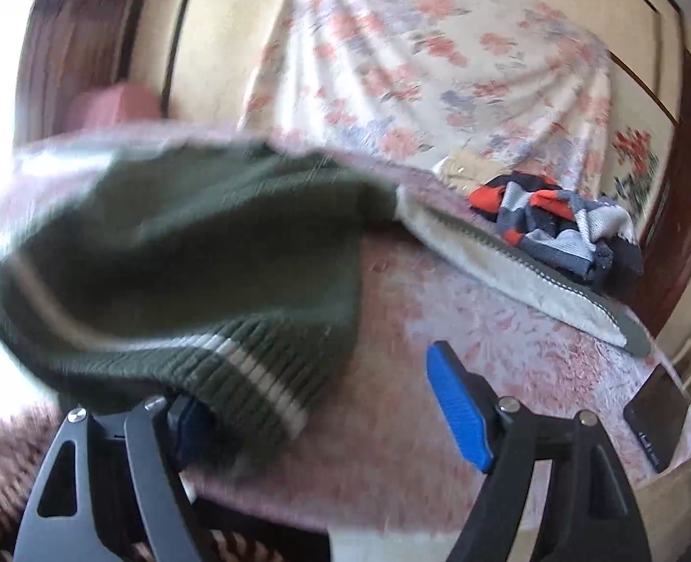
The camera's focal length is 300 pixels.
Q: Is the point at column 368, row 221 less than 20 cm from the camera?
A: no
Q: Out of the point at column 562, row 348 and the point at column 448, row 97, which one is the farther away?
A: the point at column 448, row 97
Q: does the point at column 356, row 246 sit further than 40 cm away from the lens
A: no
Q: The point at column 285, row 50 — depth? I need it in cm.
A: 74.6 cm
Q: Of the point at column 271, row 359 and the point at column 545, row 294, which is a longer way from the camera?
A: the point at column 545, row 294
